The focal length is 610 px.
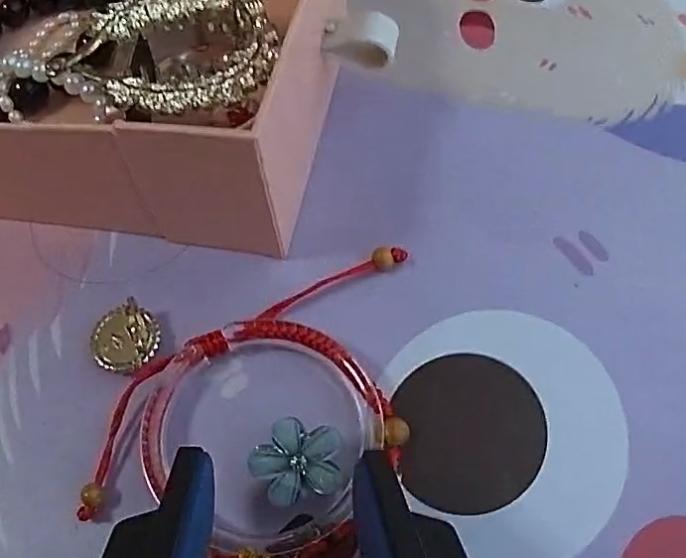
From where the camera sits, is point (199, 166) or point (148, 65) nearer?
point (199, 166)

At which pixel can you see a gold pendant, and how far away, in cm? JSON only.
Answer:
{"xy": [127, 338], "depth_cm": 15.4}

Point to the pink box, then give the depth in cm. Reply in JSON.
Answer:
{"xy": [95, 177], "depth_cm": 15.1}

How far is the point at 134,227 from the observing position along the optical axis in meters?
0.172

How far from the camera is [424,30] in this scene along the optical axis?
8.53 inches

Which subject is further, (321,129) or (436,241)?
(321,129)

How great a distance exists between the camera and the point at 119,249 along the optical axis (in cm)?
17.2

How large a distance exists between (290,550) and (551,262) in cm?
10.3

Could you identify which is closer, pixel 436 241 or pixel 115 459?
pixel 115 459

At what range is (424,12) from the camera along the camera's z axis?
222 millimetres

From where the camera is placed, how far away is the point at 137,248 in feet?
0.565

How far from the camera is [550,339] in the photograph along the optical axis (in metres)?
0.154

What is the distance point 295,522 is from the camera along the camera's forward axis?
0.434ft

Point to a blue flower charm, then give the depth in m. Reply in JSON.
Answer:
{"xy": [296, 460], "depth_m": 0.137}

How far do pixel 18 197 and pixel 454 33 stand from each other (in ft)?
0.539

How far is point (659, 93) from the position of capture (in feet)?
0.655

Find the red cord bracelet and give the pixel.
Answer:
(254, 350)

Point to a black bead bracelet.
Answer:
[46, 8]

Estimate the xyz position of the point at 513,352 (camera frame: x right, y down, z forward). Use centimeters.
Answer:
(4.4, 1.9, 15.2)

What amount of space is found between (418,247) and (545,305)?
0.126 feet

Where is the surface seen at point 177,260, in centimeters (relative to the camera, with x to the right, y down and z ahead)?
(-4.7, -0.6, 17.0)

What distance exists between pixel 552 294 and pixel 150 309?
11.1cm
